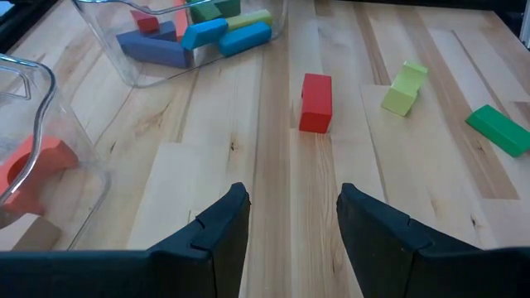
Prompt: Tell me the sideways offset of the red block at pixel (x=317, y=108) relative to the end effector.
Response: Just about 0.039 meters to the right.

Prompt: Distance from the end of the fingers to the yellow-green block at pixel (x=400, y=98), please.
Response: About 0.245 meters from the yellow-green block at pixel (x=400, y=98).

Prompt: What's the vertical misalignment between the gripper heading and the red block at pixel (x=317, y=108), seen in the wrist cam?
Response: Shift 0.005 meters up to line up.

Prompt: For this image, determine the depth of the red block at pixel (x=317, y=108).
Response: The red block at pixel (x=317, y=108) sits about 0.269 meters away.

